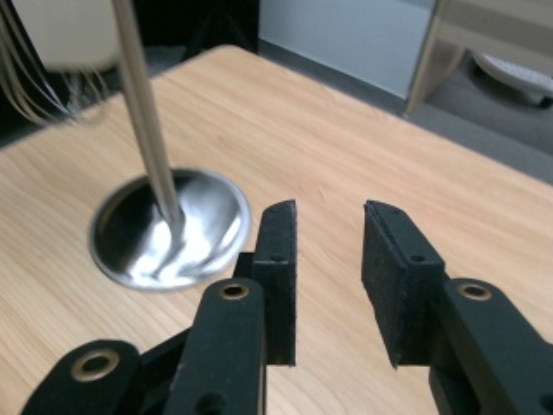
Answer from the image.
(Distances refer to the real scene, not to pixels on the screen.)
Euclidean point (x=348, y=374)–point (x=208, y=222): 18.0cm
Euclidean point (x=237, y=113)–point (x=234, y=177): 11.8cm
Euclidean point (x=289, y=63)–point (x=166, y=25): 54.2cm
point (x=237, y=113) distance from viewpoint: 48.4cm
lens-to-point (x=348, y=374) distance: 27.0cm
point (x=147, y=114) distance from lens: 26.4cm
